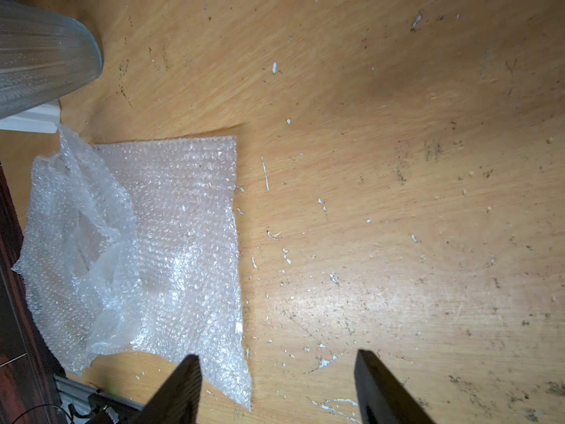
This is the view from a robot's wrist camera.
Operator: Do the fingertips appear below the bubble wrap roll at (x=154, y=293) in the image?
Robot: Yep
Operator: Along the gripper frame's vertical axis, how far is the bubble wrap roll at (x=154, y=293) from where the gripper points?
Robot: 165 mm down
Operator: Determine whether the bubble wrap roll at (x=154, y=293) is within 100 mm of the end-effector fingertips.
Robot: Nope
